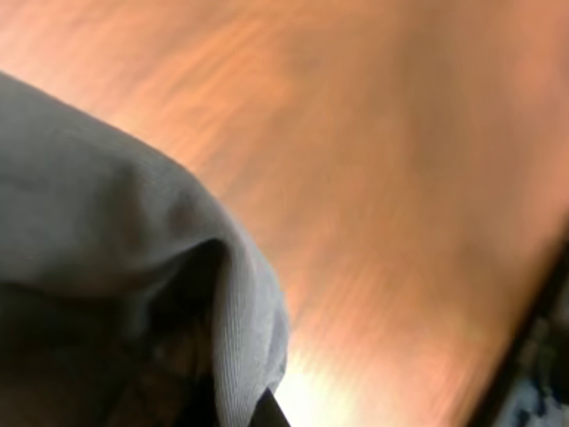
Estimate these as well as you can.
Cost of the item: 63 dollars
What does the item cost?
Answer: The item costs 63 dollars.
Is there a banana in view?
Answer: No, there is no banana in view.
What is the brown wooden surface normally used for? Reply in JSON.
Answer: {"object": "brown wooden surface", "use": "putting things on"}
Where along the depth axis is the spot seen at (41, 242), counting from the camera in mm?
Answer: about 256mm
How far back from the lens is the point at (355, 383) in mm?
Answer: about 354mm
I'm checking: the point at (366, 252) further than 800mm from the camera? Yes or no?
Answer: no
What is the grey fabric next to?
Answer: The grey fabric is next to a brown, wood-like surface.
